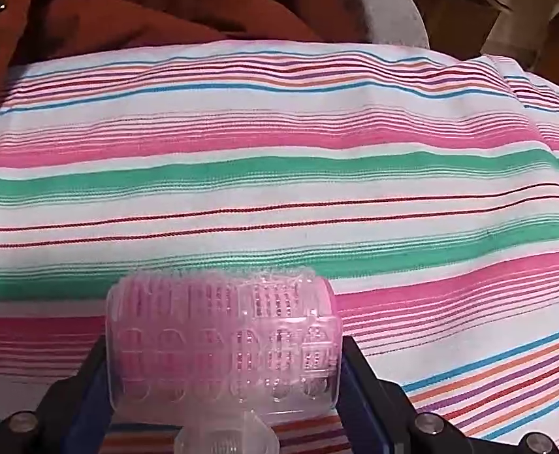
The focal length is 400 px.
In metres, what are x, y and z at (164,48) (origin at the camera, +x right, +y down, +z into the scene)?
(-0.065, -0.106, 0.214)

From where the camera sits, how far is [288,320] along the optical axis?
0.106 metres

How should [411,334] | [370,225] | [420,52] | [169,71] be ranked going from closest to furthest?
[411,334] → [370,225] → [169,71] → [420,52]

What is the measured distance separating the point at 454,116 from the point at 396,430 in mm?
190

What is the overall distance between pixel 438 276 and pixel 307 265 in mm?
57

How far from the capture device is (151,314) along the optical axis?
0.102 metres

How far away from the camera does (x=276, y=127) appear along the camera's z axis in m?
0.187

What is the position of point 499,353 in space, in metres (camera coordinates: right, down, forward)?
(0.095, 0.052, 0.146)

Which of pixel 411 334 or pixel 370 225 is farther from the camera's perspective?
pixel 370 225

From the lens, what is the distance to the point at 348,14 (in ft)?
1.133

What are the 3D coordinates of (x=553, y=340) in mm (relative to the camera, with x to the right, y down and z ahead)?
(133, 51, 153)

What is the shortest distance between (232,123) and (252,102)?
0.018m

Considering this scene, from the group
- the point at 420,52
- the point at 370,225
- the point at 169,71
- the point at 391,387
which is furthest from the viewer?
the point at 420,52

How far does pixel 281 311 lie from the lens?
10.7cm

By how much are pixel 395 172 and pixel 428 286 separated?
57 millimetres

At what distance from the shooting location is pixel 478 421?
13.1 centimetres

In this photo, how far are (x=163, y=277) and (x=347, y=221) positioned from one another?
0.085 metres

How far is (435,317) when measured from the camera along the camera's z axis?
0.150 m

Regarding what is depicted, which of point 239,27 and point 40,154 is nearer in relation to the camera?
point 40,154

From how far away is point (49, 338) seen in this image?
12.2cm

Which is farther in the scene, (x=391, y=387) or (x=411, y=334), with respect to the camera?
(x=411, y=334)

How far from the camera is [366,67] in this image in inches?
8.75

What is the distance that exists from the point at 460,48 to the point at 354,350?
88.7 cm
